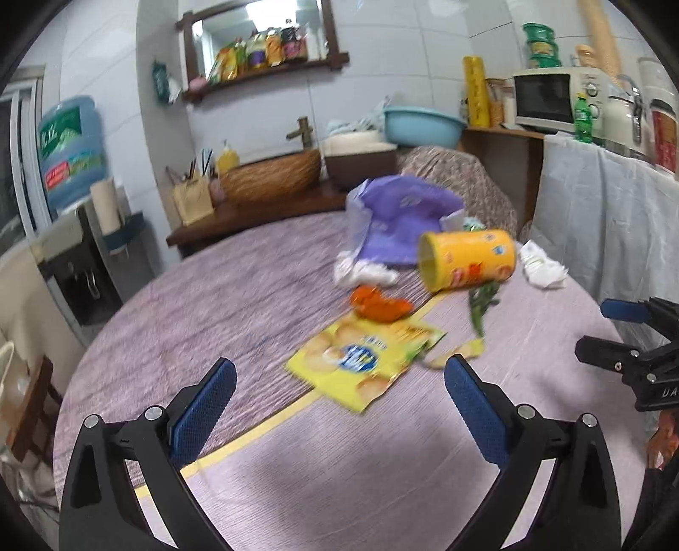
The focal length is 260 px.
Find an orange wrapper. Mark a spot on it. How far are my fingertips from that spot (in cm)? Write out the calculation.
Where the fingertips would meet: pixel (340, 352), depth: about 13.1 cm
Orange wrapper: pixel (379, 305), depth: about 25.5 cm
Ahead = object depth - fingertip depth = 25.5 - 13.1 = 12.4 cm
Right of the fingertips: about 3.9 cm
Down from the fingertips: about -1.4 cm
Total distance = sqrt(ahead^2 + right^2 + down^2) = sqrt(12.4^2 + 3.9^2 + (-1.4)^2) = 13.1 cm
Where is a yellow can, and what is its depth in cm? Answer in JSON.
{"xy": [467, 261], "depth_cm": 26.2}
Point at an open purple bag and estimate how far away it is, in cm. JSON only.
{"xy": [399, 216], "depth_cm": 31.4}
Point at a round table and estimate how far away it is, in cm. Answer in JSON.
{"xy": [211, 296], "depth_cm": 35.7}
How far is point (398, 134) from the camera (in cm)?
80.9
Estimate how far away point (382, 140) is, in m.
0.74
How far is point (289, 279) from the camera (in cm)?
37.0
